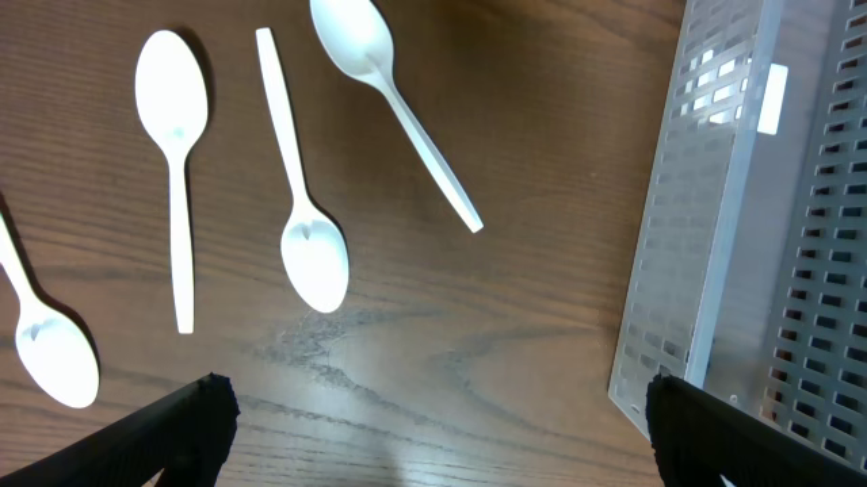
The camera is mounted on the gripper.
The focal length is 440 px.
Image-frame vertical shift to point the gripper at the white spoon seen at (350,26): up
the white plastic utensil handle seen at (179,211) forward distance from tips along the approach axis: 16.3 cm
axial distance tip to the white spoon seen at (350,26): 21.0 cm
